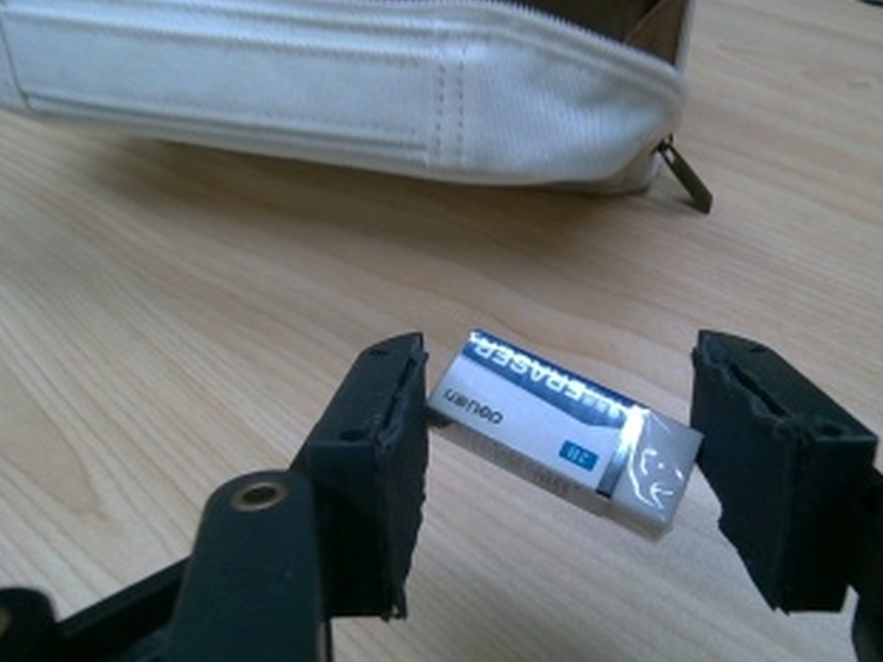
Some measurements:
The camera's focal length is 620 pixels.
> Looking from the bottom of the picture upward, is the white-edged pouch seen later than the eraser?
yes
> To touch the eraser, would the camera have to travel farther than the white-edged pouch is from it?
no
